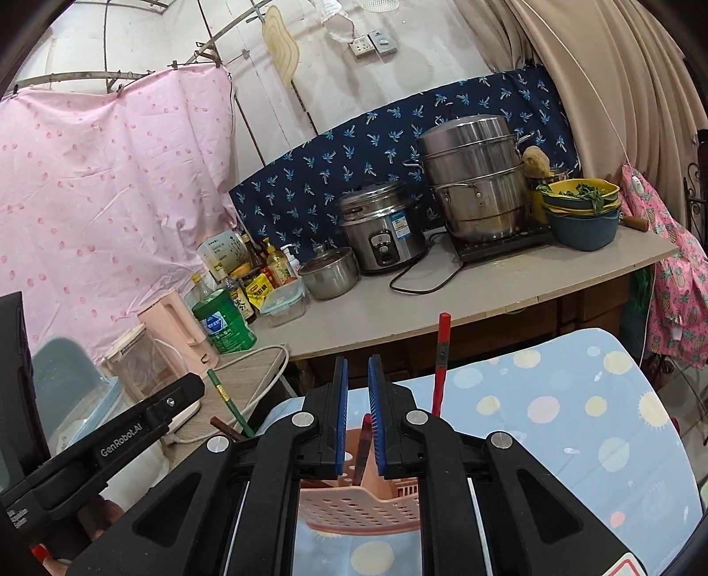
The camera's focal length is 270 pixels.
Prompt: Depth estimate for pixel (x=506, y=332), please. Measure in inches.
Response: 24 inches

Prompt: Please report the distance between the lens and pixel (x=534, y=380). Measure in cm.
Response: 33 centimetres

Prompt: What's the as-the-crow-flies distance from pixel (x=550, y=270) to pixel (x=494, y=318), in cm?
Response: 18 centimetres

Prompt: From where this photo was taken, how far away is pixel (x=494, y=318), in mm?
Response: 589 millimetres

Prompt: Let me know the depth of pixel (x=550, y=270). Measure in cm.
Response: 51 centimetres

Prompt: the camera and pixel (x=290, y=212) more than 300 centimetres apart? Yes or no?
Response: no

